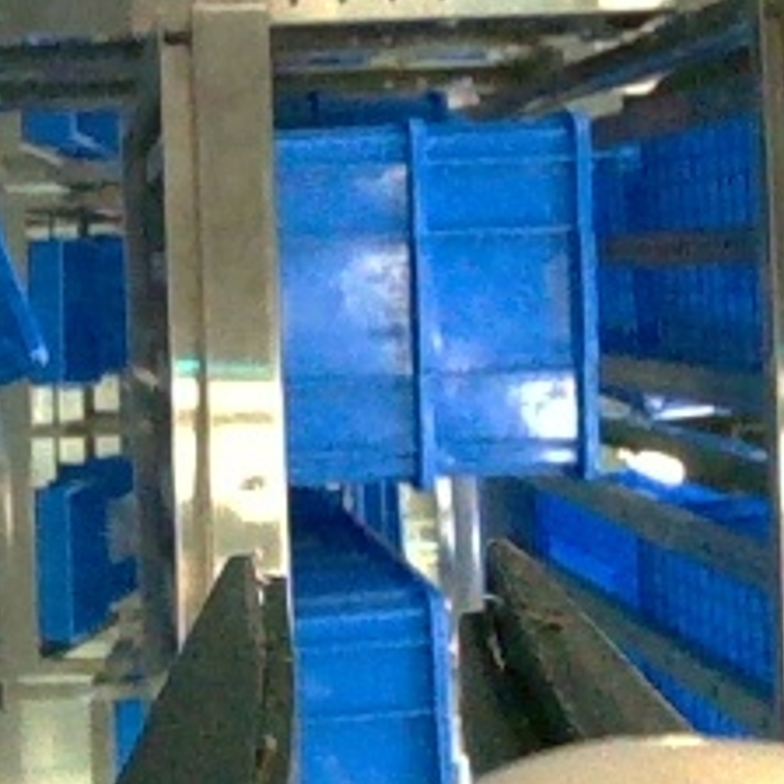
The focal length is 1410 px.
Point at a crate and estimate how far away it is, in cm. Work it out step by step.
Position in the image: (435, 257)
Edge pixels: (430, 123), (446, 472)
Size in pixels = sqrt((446 - 430)^2 + (472 - 123)^2) = 349 px
Real size: about 32.7 cm
Distance = focal length * real size / size in pixels = 1410 * 32.7 / 349 = 132.1 cm
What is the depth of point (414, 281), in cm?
131.9
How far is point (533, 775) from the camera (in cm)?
7.7
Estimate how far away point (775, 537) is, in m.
1.292
